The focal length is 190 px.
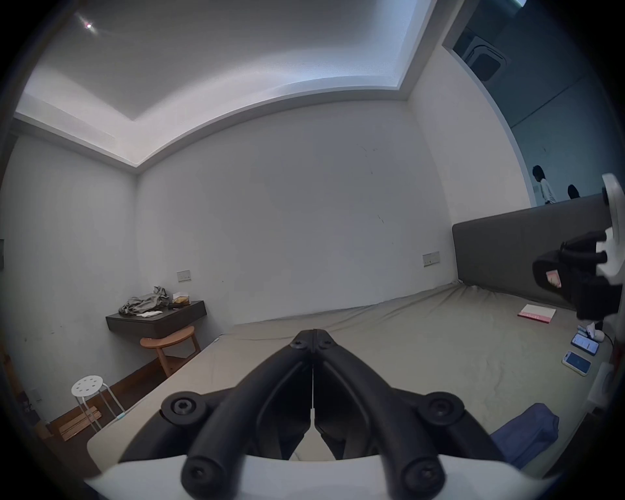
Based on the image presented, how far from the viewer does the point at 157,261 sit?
1476 mm

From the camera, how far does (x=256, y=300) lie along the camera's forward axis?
1.429 metres

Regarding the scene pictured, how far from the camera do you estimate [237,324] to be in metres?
1.440

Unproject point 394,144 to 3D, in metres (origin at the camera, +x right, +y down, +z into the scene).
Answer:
(0.726, -0.944, 1.363)

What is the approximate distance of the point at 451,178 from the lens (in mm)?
1187

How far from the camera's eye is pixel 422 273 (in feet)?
4.434

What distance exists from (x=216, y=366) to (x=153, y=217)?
1689mm

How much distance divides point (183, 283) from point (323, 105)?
7.054 ft

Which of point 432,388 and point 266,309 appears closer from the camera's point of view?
point 432,388

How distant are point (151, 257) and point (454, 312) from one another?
263.4 cm

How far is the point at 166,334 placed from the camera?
923 mm

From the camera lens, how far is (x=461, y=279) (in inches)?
48.67

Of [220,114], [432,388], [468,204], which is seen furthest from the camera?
[220,114]

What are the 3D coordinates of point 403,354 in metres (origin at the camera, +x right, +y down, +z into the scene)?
(0.386, 0.443, 0.644)

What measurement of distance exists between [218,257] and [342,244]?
1035mm

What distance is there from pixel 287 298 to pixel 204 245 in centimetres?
86.1

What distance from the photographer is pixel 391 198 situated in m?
1.370

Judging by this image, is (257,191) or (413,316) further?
(257,191)

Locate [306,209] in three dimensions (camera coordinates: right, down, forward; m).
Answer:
(-0.046, -0.322, 1.406)

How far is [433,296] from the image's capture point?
1.172 metres

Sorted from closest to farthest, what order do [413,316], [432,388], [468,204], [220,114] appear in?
1. [432,388]
2. [413,316]
3. [468,204]
4. [220,114]

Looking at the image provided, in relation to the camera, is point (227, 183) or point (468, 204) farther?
point (227, 183)

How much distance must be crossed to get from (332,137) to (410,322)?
151.8 cm
